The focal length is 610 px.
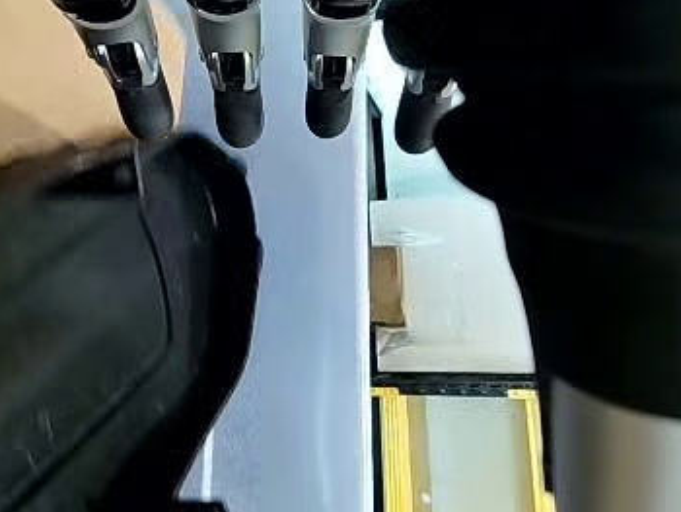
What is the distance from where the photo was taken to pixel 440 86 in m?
0.147

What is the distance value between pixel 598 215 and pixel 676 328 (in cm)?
1.3

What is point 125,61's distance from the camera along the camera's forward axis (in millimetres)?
128

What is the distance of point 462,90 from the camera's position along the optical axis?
6.4 centimetres

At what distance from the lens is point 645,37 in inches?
1.98

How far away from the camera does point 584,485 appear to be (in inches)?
2.88

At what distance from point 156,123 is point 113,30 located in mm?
37

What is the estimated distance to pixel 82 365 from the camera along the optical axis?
0.709ft

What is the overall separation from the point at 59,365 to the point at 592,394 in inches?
7.35

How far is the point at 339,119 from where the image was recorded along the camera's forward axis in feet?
0.564

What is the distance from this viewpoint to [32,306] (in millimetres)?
194

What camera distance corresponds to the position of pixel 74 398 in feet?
0.693

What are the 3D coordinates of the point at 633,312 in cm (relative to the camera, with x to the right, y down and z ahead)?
(2.7, 0.5, 6.1)

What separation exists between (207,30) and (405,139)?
61 millimetres

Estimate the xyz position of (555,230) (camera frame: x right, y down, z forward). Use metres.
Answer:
(0.021, -0.002, 0.062)

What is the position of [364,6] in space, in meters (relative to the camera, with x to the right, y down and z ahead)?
(0.005, -0.053, 0.131)
